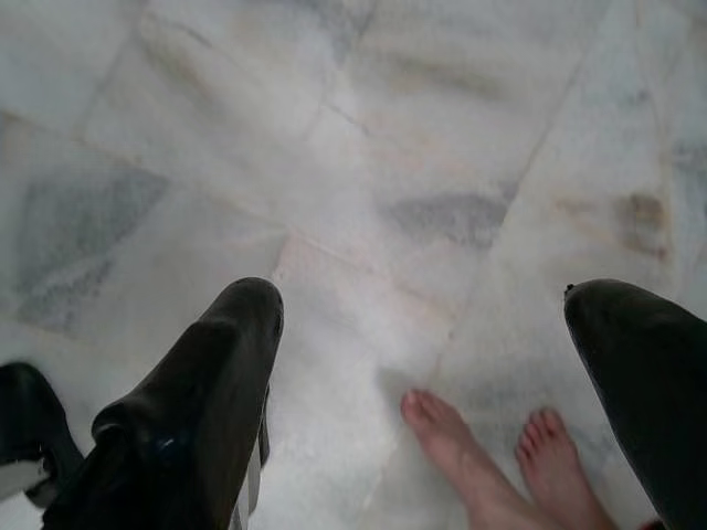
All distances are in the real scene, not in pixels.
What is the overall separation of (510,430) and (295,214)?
18.37 inches

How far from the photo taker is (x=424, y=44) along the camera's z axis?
0.699m

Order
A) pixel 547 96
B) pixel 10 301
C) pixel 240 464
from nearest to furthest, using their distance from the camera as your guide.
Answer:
1. pixel 240 464
2. pixel 10 301
3. pixel 547 96

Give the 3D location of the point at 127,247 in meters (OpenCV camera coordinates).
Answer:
(-0.317, -0.019, 0.623)

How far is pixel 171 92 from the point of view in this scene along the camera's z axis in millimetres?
637

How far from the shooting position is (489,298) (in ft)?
2.291

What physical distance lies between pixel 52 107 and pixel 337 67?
1.325 ft

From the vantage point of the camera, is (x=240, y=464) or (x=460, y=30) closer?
(x=240, y=464)

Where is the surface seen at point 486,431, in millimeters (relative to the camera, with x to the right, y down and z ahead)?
(203, 260, 683)

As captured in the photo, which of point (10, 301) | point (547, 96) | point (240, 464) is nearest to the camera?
point (240, 464)

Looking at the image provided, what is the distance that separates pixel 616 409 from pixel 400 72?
688mm

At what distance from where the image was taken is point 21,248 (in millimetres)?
608

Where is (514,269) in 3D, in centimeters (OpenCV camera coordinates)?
(25.4, 1.4, 70.7)

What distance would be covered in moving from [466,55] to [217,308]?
741 mm

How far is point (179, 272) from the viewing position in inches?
24.73

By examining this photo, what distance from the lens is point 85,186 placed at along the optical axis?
2.039 ft

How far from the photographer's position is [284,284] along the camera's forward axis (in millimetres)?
646

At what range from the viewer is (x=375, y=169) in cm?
67.9

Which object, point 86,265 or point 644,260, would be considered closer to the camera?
point 86,265

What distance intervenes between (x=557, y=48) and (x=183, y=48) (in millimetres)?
596

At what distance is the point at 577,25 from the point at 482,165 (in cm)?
30.4

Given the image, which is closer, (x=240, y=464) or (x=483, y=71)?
(x=240, y=464)

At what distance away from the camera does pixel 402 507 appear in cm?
66.4
